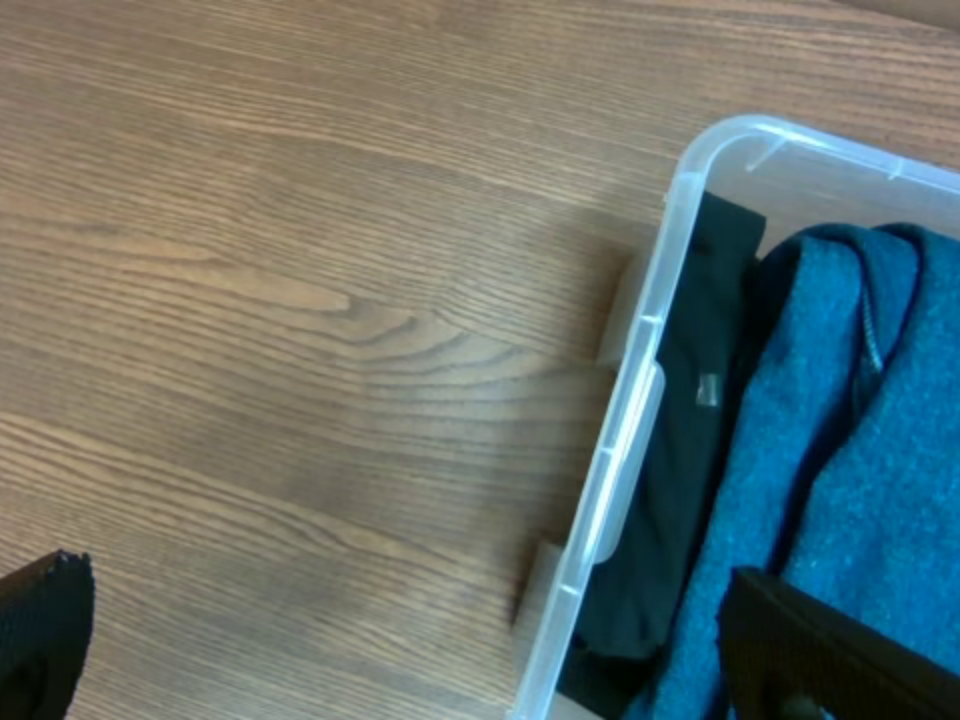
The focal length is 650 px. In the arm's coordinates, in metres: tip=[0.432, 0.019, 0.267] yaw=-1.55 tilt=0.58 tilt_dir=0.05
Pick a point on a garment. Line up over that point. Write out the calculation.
Garment: at (877, 499)
Going straight down, the gripper lands at: (409, 480)
Offset right in the image ~ 0.169 m
Offset up in the image ~ 0.002 m
Image right, in the arm's axes = (cos(yaw), sin(yaw)) = (cos(-1.55), sin(-1.55)) = (0.021, -1.000)
Image up, in the arm's axes = (-sin(yaw), cos(yaw)) = (1.000, 0.021)
Move = offset right * image right + offset up * image up = 0.169 * (0.021, -1.000) + 0.002 * (1.000, 0.021) = (0.006, -0.169) m
Target = tip + move = (0.432, 0.019) + (0.006, -0.169) = (0.438, -0.150) m
Distance to move = sqrt(0.006**2 + (-0.169)**2) = 0.169 m
Lined up before moving (within 0.02 m)? 0.169 >= 0.02, so no
